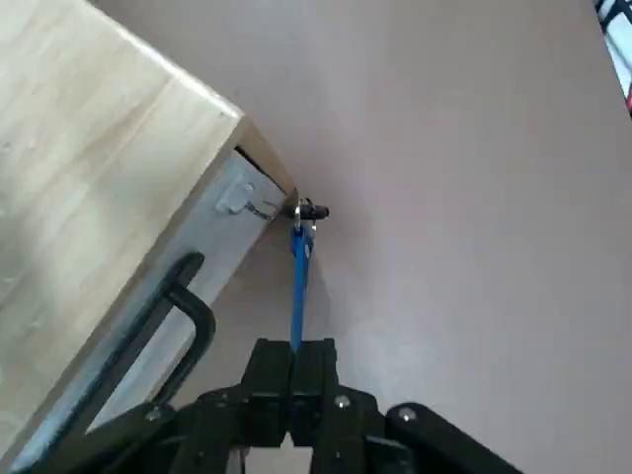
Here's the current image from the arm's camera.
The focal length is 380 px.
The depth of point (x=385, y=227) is 35.3 centimetres.
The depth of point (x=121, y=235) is 14.8 centimetres.
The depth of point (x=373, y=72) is 35.4 centimetres.
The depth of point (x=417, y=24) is 35.3 centimetres.
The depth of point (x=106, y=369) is 18.7 centimetres.
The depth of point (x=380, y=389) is 35.2 centimetres.
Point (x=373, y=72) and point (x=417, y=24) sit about 6.1 centimetres from each other.
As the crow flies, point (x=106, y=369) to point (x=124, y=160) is 10.7 centimetres.
